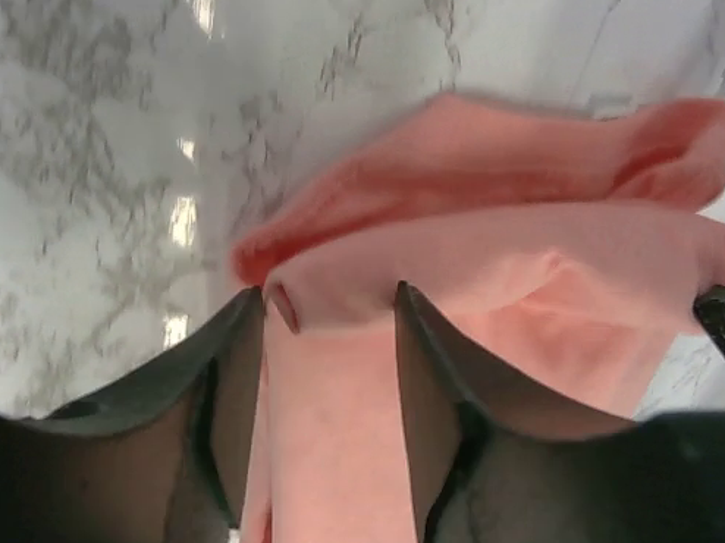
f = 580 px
[request] The pink cloth at x=554, y=235: left or right of the hand?
A: left
B: right
[reply] B
[request] How far ahead of the fingertips is the pink cloth at x=554, y=235, measured along the gripper's pointing direction?
A: 2.4cm
B: 1.3cm
[reply] A
